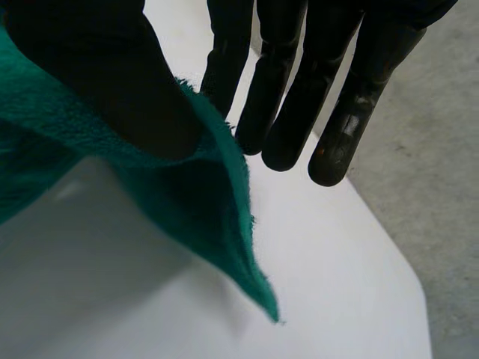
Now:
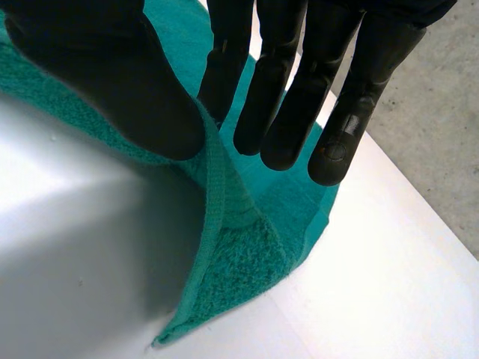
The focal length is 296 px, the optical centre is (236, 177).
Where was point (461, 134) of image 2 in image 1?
[385, 108]
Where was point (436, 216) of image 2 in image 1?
[357, 197]
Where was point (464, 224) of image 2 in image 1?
[385, 205]
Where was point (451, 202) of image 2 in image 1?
[373, 182]
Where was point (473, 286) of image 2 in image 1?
[383, 272]
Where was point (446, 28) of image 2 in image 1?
out of view
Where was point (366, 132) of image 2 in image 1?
hidden
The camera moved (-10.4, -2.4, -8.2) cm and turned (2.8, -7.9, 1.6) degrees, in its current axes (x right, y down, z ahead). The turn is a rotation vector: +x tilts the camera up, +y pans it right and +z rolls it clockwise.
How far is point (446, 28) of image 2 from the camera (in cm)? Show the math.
In image 1: out of view, so can't triangulate
Depth ≈ 53.7 cm
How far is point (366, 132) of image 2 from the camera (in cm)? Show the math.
In image 1: hidden, so can't triangulate
Depth ≈ 64.7 cm
